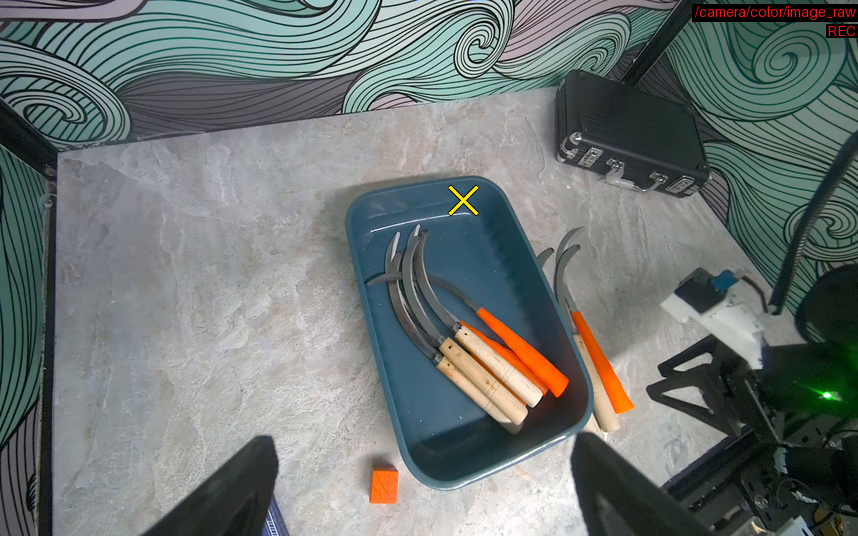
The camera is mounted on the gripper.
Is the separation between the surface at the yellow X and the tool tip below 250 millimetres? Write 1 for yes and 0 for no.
0

